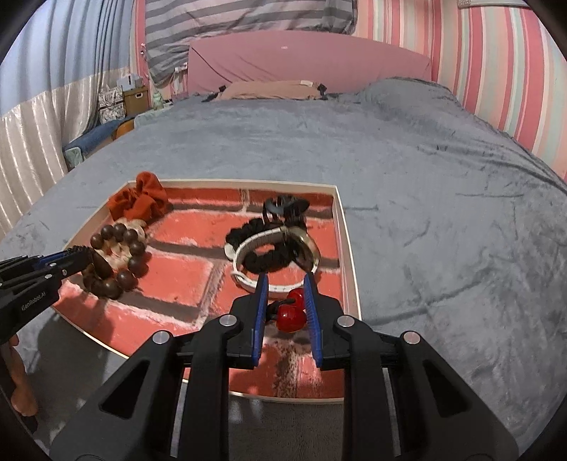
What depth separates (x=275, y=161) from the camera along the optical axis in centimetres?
40.3

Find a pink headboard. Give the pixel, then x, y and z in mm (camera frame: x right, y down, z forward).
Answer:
[300, 60], at (127, -1208, 1271)

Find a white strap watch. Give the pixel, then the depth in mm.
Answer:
[273, 248], 214 mm

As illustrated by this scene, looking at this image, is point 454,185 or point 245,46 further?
point 245,46

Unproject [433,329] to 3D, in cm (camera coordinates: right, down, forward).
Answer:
(13.6, 9.4, 14.8)

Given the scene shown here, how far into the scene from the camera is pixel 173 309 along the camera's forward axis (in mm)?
167

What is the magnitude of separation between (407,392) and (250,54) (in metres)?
1.834

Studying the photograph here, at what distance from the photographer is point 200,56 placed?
1.270 m

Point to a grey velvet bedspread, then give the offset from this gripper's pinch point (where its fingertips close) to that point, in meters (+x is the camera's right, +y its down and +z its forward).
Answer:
(442, 212), offset (0.256, -0.058, 0.156)

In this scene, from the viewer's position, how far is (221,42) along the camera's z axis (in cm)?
120.8

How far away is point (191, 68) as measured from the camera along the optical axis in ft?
4.331

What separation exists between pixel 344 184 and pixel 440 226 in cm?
16.8

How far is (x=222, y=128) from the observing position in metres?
0.613

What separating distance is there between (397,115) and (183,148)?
86.5cm

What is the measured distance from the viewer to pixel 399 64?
116.7cm

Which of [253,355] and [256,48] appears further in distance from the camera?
[256,48]

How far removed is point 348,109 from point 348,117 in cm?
21.0

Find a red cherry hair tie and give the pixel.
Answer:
(292,311)

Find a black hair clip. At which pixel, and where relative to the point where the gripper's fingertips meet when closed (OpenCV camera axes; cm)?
[284,205], offset (0.0, -5.8, 10.0)

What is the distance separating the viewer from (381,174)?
1.255ft

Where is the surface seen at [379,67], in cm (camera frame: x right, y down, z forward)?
(71.9, -118.8, 120.7)

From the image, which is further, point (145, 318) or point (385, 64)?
point (385, 64)
